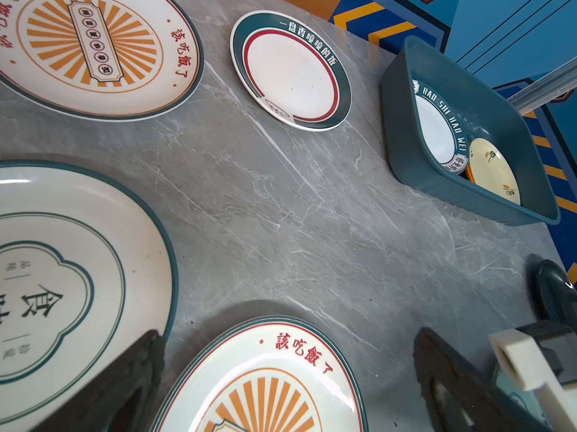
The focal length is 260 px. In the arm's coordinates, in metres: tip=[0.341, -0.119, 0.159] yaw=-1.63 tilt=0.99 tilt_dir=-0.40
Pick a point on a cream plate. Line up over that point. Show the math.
Cream plate: pixel (52, 271)
Spot straight below the gripper: (205, 335)
Error right in the picture ≈ -0.109 m
Error up in the picture ≈ 0.040 m
Picture right, in the arm's axes = (cos(yaw), sin(yaw)) = (cos(-1.63), sin(-1.63)) = (-0.059, -0.998)
Picture up, in the arm's axes = (-sin(yaw), cos(yaw)) = (0.998, -0.059)
Move = error right · picture right + error up · picture up = -0.109 · (-0.059, -0.998) + 0.040 · (0.998, -0.059) = (0.046, 0.106) m
Target = tip + move = (0.341, -0.119) + (0.046, 0.106) = (0.387, -0.013) m
Distance to move = √(0.046² + 0.106²) = 0.116 m
Lined up before moving (within 0.02 m)? 0.116 ≥ 0.02, so no
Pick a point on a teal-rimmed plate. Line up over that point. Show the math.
Teal-rimmed plate: pixel (290, 68)
Spot straight below the gripper: (205, 335)
Error right in the picture ≈ 0.074 m
Error up in the picture ≈ 0.312 m
Picture right, in the arm's axes = (cos(yaw), sin(yaw)) = (cos(-1.63), sin(-1.63)) = (-0.059, -0.998)
Picture up, in the arm's axes = (-sin(yaw), cos(yaw)) = (0.998, -0.059)
Move = error right · picture right + error up · picture up = 0.074 · (-0.059, -0.998) + 0.312 · (0.998, -0.059) = (0.307, -0.092) m
Target = tip + move = (0.341, -0.119) + (0.307, -0.092) = (0.648, -0.211) m
Distance to move = √(0.307² + (-0.092)²) = 0.320 m
Lined up before moving (within 0.02 m)? 0.320 ≥ 0.02, so no
